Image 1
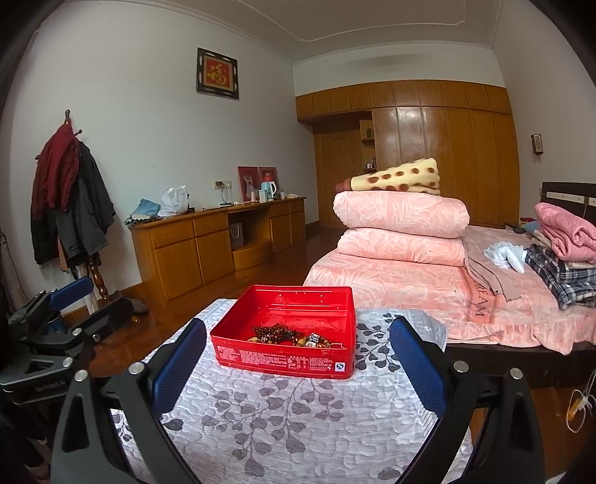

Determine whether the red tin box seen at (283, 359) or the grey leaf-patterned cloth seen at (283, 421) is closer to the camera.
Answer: The grey leaf-patterned cloth.
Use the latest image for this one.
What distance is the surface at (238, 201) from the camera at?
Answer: 2.65 meters.
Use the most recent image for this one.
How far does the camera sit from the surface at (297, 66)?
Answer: 3.24 meters.
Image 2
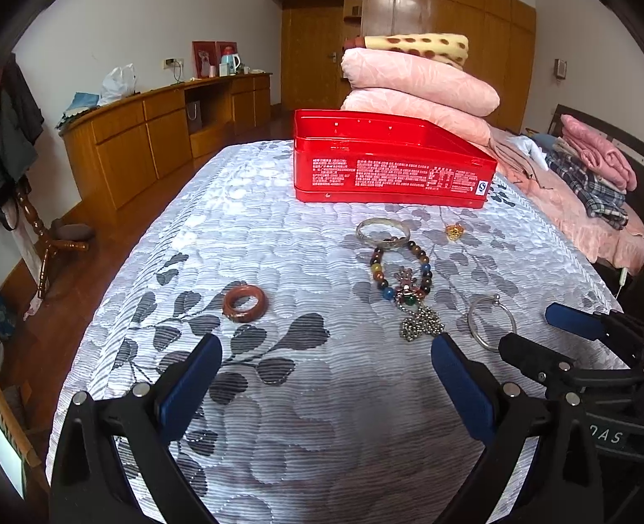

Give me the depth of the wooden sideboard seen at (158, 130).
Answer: 1.21 meters.
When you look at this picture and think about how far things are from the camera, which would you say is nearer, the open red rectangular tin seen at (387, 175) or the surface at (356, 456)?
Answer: The surface at (356, 456).
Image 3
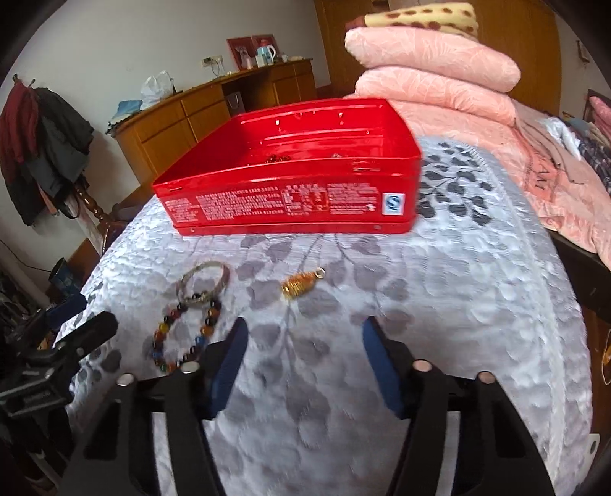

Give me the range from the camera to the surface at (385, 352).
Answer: 0.08 meters.
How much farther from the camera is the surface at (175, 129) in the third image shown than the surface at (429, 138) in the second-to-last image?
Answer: 0.80 meters.
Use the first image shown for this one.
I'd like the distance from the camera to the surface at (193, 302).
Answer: 1.60 meters.
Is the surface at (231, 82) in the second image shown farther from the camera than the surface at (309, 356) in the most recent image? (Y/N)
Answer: Y.
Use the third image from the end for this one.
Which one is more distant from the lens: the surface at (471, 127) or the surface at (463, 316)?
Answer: The surface at (471, 127).
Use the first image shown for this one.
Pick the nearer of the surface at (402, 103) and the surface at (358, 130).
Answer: The surface at (402, 103).
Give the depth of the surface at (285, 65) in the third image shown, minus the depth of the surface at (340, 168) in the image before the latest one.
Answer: 1.51 meters.
